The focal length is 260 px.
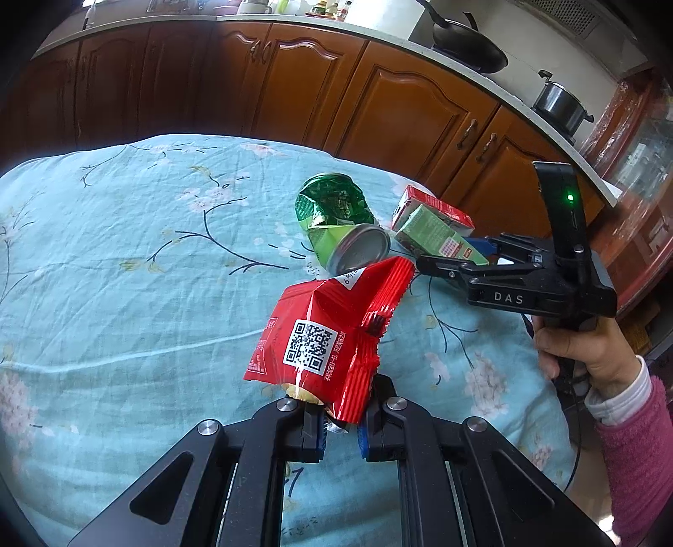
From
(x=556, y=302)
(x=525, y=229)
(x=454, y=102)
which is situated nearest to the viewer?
(x=556, y=302)

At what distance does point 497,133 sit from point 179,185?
0.767 metres

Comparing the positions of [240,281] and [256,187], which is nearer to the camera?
[240,281]

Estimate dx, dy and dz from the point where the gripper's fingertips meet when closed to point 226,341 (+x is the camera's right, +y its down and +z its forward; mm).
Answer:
(-65, -4, 6)

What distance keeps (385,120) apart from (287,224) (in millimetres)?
693

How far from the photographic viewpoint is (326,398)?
78 mm

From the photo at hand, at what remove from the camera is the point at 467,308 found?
0.761 feet

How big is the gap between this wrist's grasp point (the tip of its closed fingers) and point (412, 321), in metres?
0.088

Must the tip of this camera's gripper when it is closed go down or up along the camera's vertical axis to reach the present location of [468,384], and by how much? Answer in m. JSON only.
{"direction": "down", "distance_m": 0.041}

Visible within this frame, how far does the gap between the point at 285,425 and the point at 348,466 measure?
0.071m

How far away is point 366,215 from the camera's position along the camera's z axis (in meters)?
0.220

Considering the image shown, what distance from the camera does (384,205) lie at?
0.986ft

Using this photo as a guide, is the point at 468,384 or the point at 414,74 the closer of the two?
the point at 468,384

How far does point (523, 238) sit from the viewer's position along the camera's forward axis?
0.213m

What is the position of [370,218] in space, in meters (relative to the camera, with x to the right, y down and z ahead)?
(0.026, -0.061, 0.222)

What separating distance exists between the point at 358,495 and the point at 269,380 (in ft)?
0.278

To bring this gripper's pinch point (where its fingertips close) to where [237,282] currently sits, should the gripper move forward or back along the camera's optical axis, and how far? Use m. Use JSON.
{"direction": "forward", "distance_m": 0.033}

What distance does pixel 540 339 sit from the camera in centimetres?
16.5

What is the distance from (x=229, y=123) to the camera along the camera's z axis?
3.159ft

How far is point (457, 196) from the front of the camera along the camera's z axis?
722 mm

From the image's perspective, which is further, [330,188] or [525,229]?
[525,229]

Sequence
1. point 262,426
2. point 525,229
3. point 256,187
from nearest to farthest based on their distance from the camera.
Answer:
1. point 262,426
2. point 256,187
3. point 525,229

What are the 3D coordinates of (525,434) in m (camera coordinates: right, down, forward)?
(0.162, 0.128, 0.157)

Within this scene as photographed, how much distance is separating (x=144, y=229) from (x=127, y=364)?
0.111 m

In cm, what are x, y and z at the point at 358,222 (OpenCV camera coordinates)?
(1.5, -5.4, 21.3)

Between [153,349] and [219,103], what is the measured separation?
1.303 meters

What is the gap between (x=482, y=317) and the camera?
0.761ft
